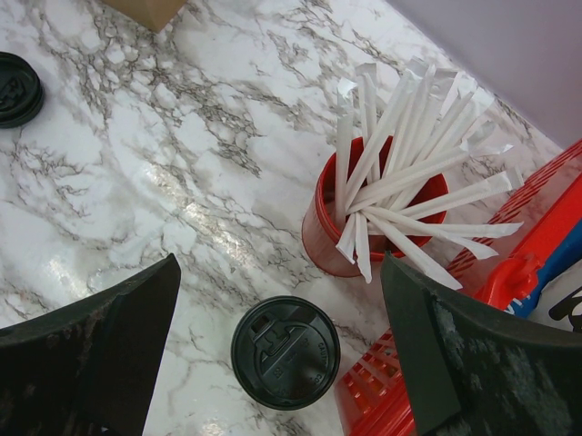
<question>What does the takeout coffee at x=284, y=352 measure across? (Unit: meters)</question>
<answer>0.089 m</answer>
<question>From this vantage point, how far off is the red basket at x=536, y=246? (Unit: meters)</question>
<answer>0.199 m</answer>
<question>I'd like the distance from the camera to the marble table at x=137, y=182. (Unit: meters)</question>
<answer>0.432 m</answer>
